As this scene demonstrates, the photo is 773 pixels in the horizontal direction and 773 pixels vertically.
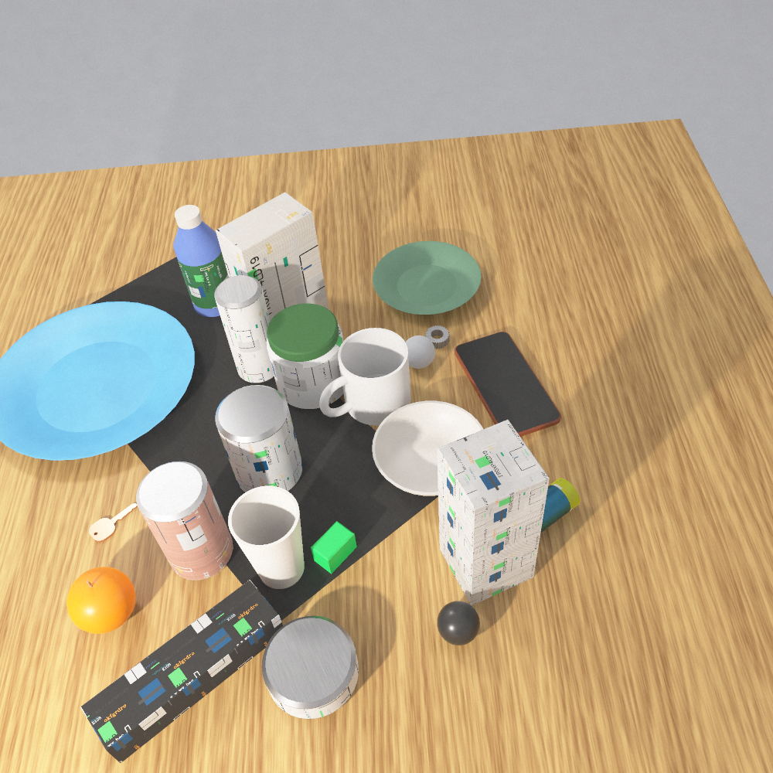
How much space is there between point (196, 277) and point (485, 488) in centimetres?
52.0

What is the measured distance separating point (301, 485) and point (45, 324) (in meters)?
0.42

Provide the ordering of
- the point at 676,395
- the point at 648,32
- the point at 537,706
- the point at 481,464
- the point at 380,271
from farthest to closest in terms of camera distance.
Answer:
1. the point at 648,32
2. the point at 380,271
3. the point at 676,395
4. the point at 537,706
5. the point at 481,464

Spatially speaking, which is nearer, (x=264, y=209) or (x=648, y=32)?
(x=264, y=209)

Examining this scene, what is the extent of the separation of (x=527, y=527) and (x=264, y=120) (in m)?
2.44

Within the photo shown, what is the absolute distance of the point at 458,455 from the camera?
26.93 inches

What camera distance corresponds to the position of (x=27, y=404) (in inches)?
38.51

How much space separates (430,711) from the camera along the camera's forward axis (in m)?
0.72

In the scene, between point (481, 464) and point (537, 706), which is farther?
point (537, 706)

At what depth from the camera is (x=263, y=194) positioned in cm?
123.0

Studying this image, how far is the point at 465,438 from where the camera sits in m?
0.69

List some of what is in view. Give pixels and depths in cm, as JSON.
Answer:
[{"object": "box", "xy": [490, 510], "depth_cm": 66.2}, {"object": "can", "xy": [246, 326], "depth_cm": 90.7}]

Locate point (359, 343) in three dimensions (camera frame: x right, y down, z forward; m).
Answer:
(-0.031, -0.049, 0.931)

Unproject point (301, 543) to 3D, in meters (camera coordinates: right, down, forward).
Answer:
(-0.082, 0.150, 0.778)

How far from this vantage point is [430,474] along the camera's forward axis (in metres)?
0.88

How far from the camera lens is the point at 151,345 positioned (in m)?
1.03

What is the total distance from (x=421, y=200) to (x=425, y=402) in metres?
0.41

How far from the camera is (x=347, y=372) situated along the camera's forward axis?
0.88m
